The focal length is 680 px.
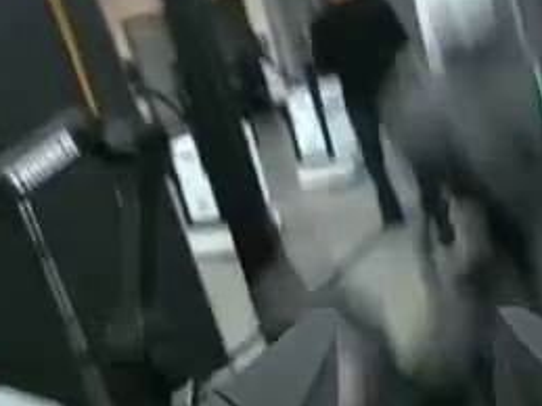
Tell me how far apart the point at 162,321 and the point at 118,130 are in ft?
0.82

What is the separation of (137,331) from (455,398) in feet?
2.18

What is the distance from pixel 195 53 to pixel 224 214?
0.15m

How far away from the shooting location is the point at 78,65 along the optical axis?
8.110 ft

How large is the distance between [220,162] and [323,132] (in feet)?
15.19

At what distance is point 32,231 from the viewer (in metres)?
2.38

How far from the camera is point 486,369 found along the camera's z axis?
241 mm

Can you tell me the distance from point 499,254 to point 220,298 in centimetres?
269.8

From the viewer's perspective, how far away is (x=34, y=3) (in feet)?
7.79

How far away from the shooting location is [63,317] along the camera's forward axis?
2.44 m

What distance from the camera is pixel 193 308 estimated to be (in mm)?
2740

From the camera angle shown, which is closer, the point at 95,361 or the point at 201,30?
the point at 201,30

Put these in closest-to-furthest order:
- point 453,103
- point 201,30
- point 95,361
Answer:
point 453,103
point 201,30
point 95,361

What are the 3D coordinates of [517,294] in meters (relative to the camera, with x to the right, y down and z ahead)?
(0.096, 0.035, 0.254)

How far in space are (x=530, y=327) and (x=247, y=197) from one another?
22.76 inches

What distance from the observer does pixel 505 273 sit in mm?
260

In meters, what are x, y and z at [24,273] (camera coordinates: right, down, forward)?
(-0.812, 0.236, 2.362)

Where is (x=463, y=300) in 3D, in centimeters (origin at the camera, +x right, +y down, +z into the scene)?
(7.5, 3.8, 25.8)

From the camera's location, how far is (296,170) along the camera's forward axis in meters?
5.46

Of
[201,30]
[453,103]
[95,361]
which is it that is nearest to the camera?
[453,103]

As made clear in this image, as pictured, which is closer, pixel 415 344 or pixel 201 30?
pixel 415 344

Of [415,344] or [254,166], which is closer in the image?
[415,344]

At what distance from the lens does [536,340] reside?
8.7 cm
